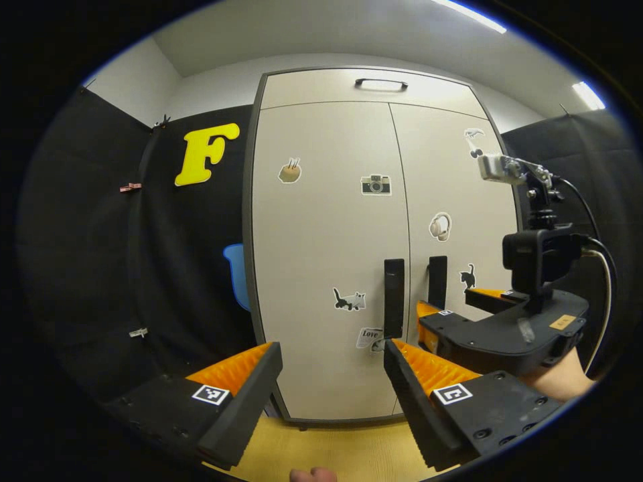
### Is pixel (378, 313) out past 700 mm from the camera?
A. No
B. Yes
A.

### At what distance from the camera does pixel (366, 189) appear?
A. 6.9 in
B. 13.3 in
B.

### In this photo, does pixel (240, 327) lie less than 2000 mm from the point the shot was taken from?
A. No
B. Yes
B.

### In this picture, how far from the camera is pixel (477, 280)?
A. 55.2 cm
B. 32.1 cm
B.

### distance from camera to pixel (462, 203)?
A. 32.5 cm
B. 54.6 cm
A.

